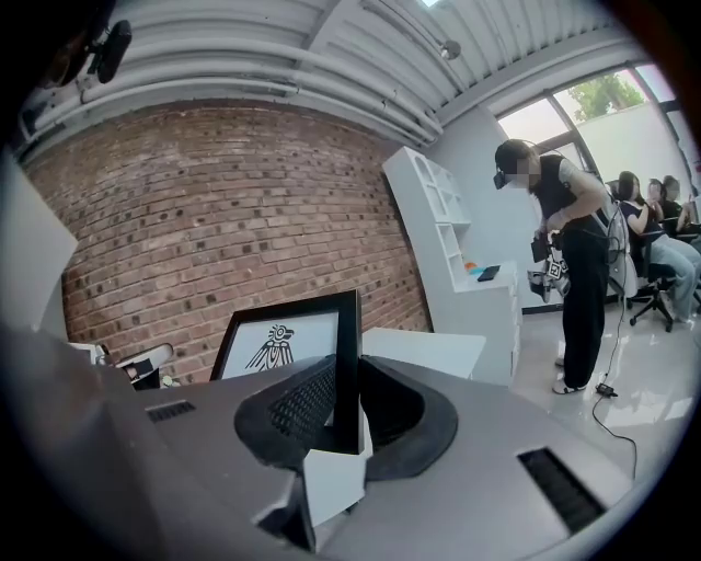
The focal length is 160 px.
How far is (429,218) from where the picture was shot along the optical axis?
104.4cm

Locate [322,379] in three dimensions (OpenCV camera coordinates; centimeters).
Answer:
(-1.6, 6.1, 9.1)

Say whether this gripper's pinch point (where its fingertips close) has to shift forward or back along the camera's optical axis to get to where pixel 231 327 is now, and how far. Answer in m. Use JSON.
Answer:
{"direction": "forward", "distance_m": 0.041}

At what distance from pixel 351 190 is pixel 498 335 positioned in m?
1.392

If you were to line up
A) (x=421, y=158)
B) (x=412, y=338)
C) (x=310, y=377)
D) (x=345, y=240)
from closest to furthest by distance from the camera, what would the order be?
1. (x=310, y=377)
2. (x=412, y=338)
3. (x=345, y=240)
4. (x=421, y=158)

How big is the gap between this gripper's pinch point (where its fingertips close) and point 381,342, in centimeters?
68.0

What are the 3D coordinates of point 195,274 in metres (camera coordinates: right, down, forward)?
(-0.637, -0.017, 0.542)

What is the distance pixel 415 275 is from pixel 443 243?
354 millimetres

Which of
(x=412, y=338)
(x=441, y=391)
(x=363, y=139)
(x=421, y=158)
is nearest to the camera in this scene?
(x=441, y=391)

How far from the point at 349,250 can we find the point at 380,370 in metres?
0.920

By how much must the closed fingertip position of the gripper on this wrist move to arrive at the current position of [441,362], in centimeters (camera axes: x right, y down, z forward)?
(29.4, 20.5, 33.5)

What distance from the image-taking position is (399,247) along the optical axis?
1.234 metres

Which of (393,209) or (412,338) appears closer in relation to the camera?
(412,338)

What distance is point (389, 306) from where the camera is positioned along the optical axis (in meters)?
1.078

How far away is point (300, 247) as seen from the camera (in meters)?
0.819

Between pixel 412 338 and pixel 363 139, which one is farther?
pixel 363 139

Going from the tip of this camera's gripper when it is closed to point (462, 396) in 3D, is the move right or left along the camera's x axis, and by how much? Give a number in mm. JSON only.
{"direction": "right", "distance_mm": 57}

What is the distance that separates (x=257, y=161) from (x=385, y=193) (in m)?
0.956

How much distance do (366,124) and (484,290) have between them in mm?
1856

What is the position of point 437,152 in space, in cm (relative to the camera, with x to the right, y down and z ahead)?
(115.0, -163.8, 169.8)

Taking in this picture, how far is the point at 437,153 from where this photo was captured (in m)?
1.706

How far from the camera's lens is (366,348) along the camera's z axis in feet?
2.322

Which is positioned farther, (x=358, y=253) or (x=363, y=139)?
(x=363, y=139)

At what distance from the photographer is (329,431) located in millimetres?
88

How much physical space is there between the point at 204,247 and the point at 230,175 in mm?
398

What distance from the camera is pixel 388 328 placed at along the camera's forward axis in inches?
41.12

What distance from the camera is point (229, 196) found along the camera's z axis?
0.650 metres
